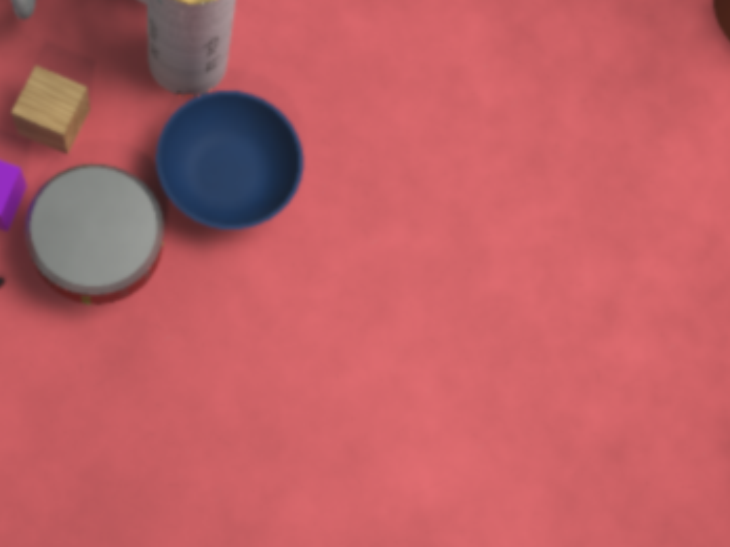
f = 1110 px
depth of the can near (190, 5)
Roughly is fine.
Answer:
~63 cm
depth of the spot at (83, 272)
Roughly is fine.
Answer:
~67 cm
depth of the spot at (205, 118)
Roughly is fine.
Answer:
~73 cm
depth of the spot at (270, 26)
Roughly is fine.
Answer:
~77 cm
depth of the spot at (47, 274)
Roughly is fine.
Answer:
~67 cm
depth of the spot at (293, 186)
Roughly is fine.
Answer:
~72 cm
